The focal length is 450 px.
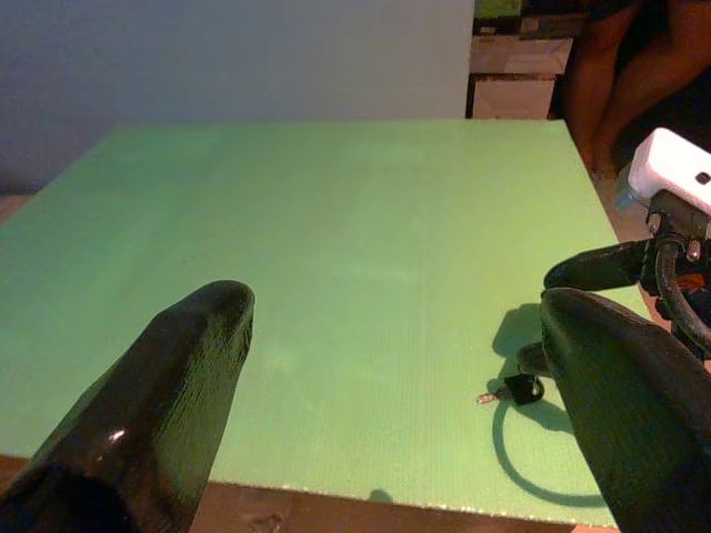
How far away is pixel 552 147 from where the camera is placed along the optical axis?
1.678 feet

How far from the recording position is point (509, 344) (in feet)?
1.04

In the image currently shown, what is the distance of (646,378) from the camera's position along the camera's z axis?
66 millimetres

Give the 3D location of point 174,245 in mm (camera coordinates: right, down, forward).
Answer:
(-170, -24, 408)

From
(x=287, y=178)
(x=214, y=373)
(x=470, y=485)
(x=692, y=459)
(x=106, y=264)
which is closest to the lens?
(x=692, y=459)

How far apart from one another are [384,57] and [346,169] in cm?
14.7

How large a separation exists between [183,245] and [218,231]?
3.4 centimetres

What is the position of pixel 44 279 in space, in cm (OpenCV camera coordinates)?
(-27.2, 0.6, 38.3)

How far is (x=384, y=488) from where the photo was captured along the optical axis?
25.0 cm

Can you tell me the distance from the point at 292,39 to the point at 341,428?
44.0cm

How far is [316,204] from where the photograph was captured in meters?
0.45

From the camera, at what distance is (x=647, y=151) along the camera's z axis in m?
0.20

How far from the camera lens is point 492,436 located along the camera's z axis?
10.60 inches

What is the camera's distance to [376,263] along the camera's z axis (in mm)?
382

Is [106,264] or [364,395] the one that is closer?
[364,395]

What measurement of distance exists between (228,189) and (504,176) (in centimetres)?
29.3

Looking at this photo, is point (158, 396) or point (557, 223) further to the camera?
point (557, 223)

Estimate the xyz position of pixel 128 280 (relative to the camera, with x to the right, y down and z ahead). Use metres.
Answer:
(-0.197, 0.007, 0.378)

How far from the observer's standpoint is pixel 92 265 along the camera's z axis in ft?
1.29

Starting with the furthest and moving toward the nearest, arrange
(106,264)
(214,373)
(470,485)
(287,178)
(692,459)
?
1. (287,178)
2. (106,264)
3. (470,485)
4. (214,373)
5. (692,459)

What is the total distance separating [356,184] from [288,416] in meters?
0.27

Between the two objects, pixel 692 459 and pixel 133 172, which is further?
pixel 133 172
